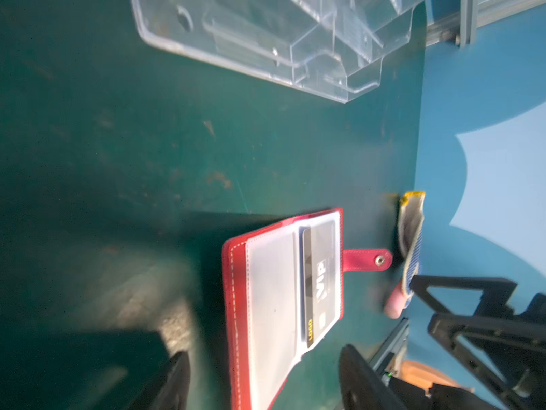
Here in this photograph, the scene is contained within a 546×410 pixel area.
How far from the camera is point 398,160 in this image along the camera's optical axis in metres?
0.411

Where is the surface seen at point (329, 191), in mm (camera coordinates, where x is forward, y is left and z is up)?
(208, -50, 11)

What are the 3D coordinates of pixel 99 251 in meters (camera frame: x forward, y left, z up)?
(0.075, 0.059, -0.015)

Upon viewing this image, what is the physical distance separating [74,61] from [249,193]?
0.277 feet

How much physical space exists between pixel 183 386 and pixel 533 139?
73.7 centimetres

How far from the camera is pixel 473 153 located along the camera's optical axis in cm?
55.2

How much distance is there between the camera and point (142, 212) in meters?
0.086

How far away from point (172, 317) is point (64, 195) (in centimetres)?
6.0

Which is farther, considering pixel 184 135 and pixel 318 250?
pixel 318 250

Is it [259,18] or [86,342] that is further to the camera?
[259,18]

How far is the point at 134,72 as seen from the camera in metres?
0.083

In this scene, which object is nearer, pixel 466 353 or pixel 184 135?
pixel 184 135

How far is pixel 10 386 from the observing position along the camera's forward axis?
0.058 m

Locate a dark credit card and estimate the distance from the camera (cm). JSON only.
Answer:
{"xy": [316, 280], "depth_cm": 17.3}

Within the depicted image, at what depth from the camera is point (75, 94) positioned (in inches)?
2.74

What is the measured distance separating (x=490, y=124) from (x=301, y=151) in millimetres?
608

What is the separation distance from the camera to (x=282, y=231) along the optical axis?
139 millimetres

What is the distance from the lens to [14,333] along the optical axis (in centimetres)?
5.9
